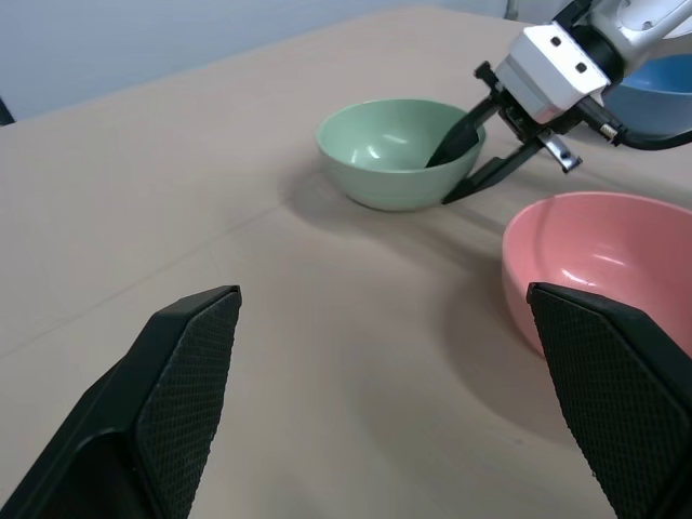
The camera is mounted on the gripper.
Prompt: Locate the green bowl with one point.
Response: (396, 146)

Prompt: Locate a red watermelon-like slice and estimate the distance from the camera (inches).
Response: I can't find the red watermelon-like slice in this picture.

